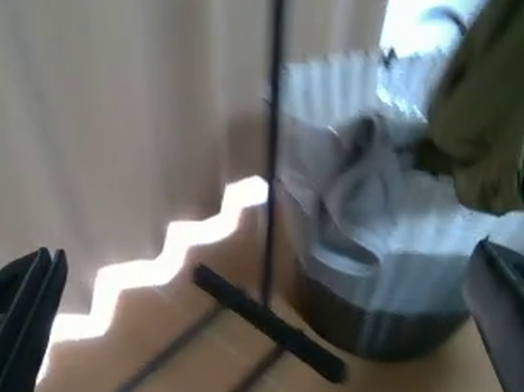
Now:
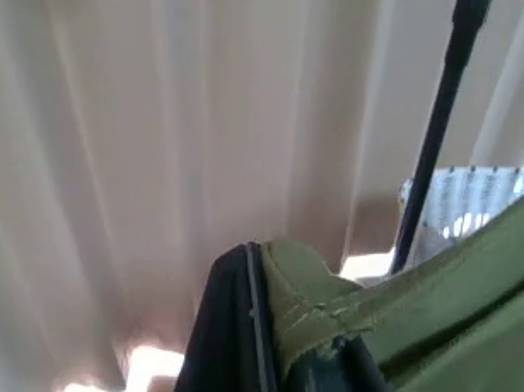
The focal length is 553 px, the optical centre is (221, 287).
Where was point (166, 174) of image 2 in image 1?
[6, 104]
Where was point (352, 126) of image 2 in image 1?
[201, 35]
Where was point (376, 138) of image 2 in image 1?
[228, 48]
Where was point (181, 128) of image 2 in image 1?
[11, 47]
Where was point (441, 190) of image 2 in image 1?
[300, 84]
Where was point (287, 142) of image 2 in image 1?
[135, 56]
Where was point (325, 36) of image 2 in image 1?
out of view
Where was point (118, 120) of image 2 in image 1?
out of view
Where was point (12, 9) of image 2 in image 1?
out of view
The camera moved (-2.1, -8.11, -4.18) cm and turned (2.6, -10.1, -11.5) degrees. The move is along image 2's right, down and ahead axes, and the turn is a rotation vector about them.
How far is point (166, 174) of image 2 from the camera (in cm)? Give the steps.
In image 1: (6, 104)
Lens distortion: small
Without the rotation = (6, 104) rotated by (-2.6, 10.1, 11.5) degrees = (149, 111)
Shift in y = 111 - 174 = -63 px
Pixels from centre = 111 - 287 = -176 px
Depth = (focal length * move down - pixels from centre * move ahead) / shift = (553 * (-8.11) - (-176) * (-4.18)) / (-63) = (-4484.83 - 735.68) / (-63) = -5220.51 / (-63) = 82.9 cm
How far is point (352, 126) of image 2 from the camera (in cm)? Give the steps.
In image 1: (201, 35)
Lens distortion: small
Without the rotation = (201, 35) rotated by (-2.6, 10.1, 11.5) degrees = (346, 71)
Shift in y = 71 - 126 = -55 px
Pixels from centre = 71 - 287 = -216 px
Depth = (focal length * move down - pixels from centre * move ahead) / shift = (553 * (-8.11) - (-216) * (-4.18)) / (-55) = (-4484.83 - 902.88) / (-55) = -5387.71 / (-55) = 98.0 cm
